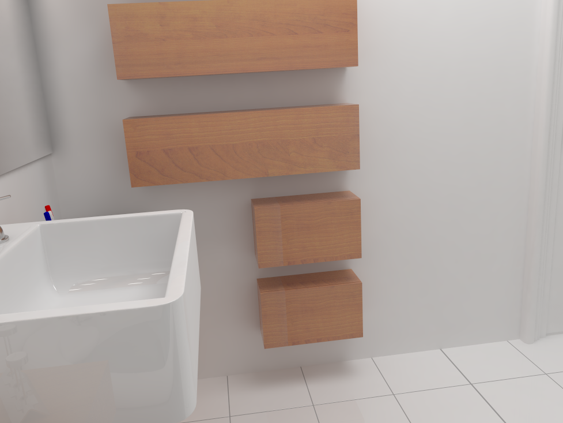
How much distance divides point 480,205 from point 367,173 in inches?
21.3

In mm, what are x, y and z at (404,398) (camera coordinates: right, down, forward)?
(495, 749, 2048)

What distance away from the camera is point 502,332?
7.96 ft

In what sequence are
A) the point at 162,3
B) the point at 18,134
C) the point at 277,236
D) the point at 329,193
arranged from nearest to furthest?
1. the point at 18,134
2. the point at 162,3
3. the point at 277,236
4. the point at 329,193

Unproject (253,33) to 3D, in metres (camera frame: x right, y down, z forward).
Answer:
(-0.10, -0.62, 1.80)

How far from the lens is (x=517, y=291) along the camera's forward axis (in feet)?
7.81

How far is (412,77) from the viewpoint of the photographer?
6.81ft

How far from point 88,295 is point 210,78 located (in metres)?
0.98

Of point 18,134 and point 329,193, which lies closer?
point 18,134

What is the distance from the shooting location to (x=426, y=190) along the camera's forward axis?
2.20 m

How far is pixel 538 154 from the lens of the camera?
219 cm

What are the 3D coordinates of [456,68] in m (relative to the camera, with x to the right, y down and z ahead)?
(0.71, -0.58, 2.09)

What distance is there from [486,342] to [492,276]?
13.2 inches

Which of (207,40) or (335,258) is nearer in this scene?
(207,40)

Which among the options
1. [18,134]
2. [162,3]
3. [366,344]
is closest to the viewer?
[18,134]

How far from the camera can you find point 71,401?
0.83 m

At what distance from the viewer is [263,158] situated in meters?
1.91

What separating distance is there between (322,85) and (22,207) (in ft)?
3.86

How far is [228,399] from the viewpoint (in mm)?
2107

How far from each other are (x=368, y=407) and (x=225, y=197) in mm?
1009

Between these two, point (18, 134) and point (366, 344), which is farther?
point (366, 344)

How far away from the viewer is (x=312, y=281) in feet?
6.95

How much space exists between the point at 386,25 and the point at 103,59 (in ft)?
3.59
